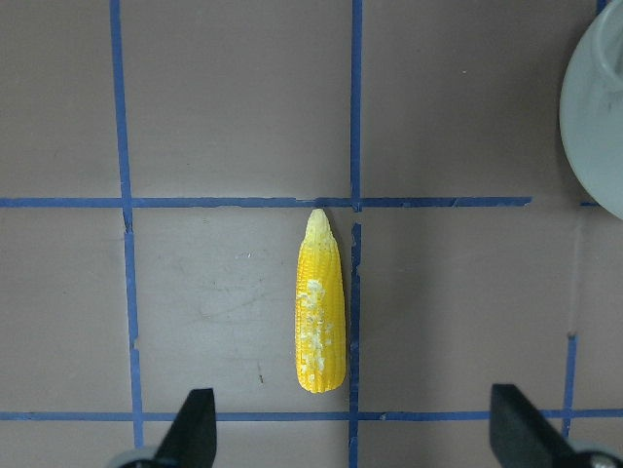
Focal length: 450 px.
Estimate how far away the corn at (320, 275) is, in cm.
45.2
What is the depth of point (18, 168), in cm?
46.3
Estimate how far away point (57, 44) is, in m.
0.45
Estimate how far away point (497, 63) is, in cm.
45.4
